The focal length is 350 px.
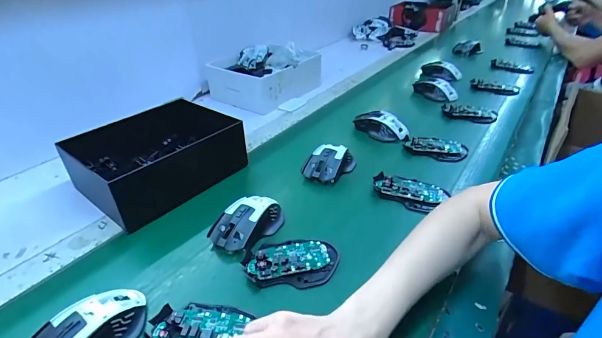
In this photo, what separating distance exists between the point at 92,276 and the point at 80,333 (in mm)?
150

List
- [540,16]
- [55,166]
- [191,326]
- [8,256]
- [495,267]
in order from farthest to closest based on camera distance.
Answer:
[540,16] > [55,166] > [8,256] > [495,267] > [191,326]

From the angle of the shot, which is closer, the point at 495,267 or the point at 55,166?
the point at 495,267

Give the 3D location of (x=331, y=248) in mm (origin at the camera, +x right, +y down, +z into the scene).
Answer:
(38, 101, 443)

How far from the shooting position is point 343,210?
52.3 centimetres

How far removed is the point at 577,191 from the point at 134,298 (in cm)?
43.2

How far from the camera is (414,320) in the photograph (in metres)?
0.37

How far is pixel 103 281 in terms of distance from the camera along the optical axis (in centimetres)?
46.6

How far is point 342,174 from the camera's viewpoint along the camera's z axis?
0.58 meters

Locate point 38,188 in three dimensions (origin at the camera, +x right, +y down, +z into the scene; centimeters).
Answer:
(-45.6, 3.3, 60.3)

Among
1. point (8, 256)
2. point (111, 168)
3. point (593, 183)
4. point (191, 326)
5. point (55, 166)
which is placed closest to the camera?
point (593, 183)

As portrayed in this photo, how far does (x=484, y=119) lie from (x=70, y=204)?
79.6 cm

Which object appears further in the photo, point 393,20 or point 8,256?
point 393,20

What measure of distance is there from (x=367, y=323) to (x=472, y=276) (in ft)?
0.59

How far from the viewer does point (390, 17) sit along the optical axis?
4.274ft

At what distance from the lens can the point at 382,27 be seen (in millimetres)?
1260

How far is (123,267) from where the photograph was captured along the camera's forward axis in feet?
1.56

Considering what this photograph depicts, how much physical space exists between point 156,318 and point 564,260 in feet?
1.27

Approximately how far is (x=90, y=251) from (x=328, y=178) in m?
0.35

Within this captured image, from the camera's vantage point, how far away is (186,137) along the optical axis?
662 mm

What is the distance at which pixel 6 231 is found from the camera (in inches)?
19.83

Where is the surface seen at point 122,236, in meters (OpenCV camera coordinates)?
(-0.243, 0.092, 0.473)

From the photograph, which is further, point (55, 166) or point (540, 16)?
point (540, 16)
